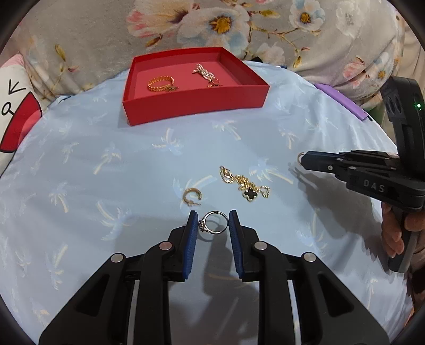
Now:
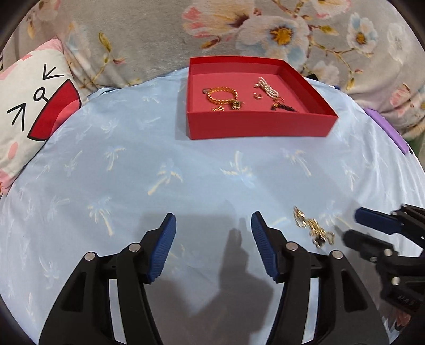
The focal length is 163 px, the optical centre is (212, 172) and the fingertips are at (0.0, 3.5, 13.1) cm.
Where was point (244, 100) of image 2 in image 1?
[179, 85]
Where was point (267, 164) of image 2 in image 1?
[197, 135]
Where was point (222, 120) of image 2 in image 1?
[156, 103]
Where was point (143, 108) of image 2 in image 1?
[93, 108]
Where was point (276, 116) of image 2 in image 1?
[206, 92]
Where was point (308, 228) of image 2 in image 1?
[237, 183]
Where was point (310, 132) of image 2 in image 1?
[244, 104]
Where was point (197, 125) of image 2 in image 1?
[134, 111]
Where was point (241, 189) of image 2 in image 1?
[168, 157]
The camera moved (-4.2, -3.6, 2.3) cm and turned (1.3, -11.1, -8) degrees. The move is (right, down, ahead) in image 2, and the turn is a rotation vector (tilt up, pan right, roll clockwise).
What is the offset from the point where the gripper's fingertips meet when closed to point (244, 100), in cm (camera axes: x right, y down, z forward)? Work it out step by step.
Match in image 1: (179, 85)
Lens distortion: too large to triangulate
Depth ≈ 28.5 cm
Right of the camera ≈ 6.1 cm
Down from the camera ≈ -13.5 cm
Offset = (right, down, depth) − fingertips = (6.1, -13.5, 28.5) − (0.0, 3.5, 13.1) = (6.1, -17.0, 15.4) cm
Between the fingers? no
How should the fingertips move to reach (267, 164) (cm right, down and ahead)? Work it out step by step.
Match in image 1: (197, 135)
Lens distortion: too large to triangulate
Depth ≈ 19.6 cm
Right of the camera ≈ 6.9 cm
Down from the camera ≈ -0.9 cm
Offset = (right, down, depth) − fingertips = (6.9, -0.9, 19.6) − (0.0, 3.5, 13.1) = (6.9, -4.4, 6.5) cm
Between the fingers? no
